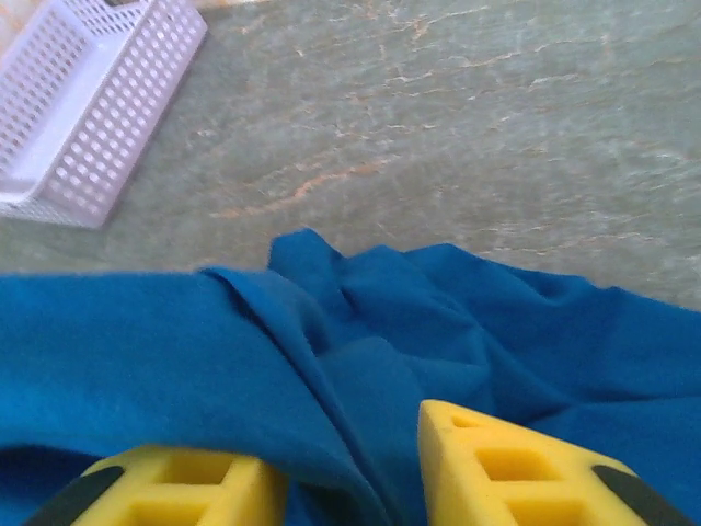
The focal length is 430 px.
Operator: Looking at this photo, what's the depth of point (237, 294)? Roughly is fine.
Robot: 9 cm
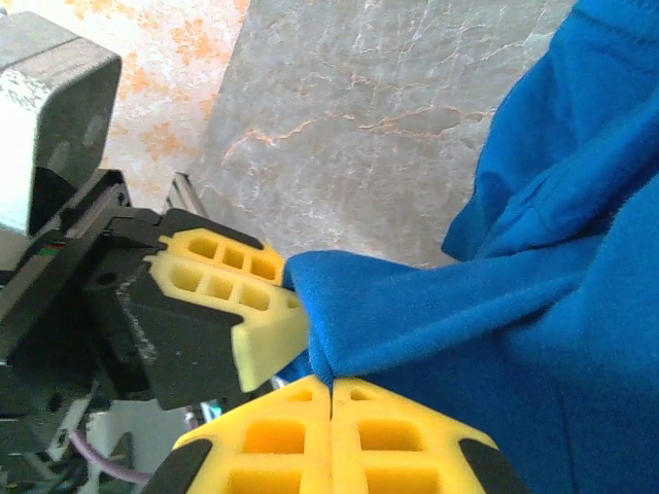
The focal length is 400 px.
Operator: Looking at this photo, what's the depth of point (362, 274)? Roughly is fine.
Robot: 12 cm
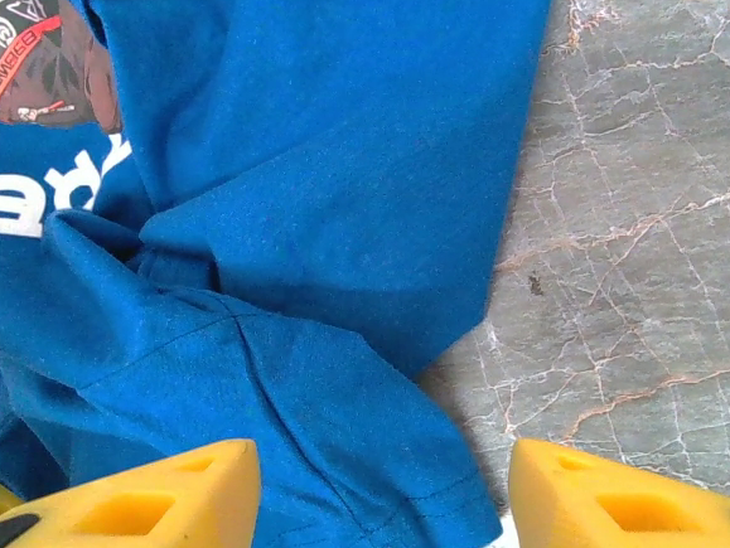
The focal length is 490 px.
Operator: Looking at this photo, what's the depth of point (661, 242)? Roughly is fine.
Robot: 14 cm
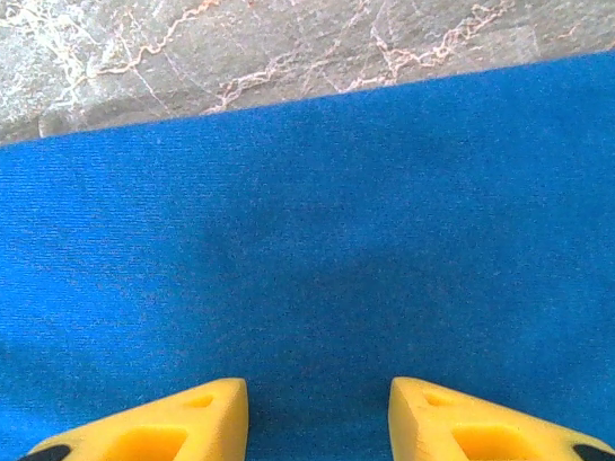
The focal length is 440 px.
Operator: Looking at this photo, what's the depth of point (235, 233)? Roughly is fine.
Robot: 9 cm
